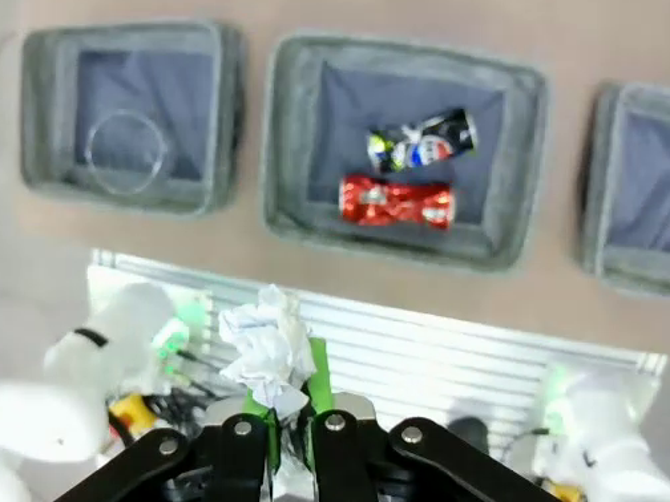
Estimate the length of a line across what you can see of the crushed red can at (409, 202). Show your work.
True size ≈ 12.2 cm
Endpoints: (340, 199), (454, 205)
Apparent size = √((454 - 340)² + (205 - 199)²) = 114 px
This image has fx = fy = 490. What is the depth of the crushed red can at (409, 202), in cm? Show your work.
Distance from the camera = focal length × true size / apparent size = 490 × 12.2 / 114 = 52.4 cm
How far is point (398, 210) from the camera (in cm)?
50.8
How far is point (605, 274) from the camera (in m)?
0.454
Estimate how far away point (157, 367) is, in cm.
80.1
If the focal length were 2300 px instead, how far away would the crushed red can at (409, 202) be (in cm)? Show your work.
Distance from the camera = focal length × true size / apparent size = 2300 × 12.2 / 114 = 246.1 cm
